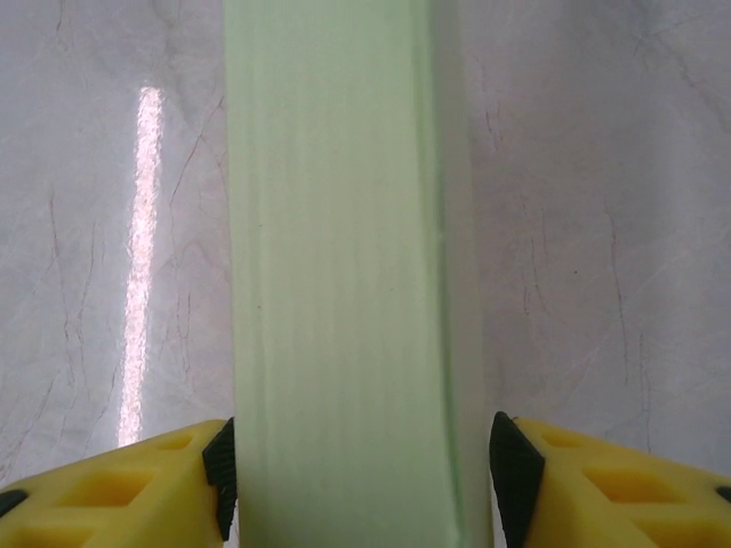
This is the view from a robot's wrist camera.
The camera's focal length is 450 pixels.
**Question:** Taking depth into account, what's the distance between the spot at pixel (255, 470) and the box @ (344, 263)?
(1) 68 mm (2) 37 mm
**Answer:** (2)

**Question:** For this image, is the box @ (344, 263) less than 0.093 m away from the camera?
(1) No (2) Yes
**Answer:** (2)

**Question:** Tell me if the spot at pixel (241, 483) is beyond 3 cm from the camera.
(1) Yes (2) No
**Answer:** (1)

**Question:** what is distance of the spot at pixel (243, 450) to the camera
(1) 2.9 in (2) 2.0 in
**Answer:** (1)

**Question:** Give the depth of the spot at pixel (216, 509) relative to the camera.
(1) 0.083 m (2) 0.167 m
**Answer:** (1)

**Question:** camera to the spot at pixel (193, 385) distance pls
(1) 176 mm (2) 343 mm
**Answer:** (1)

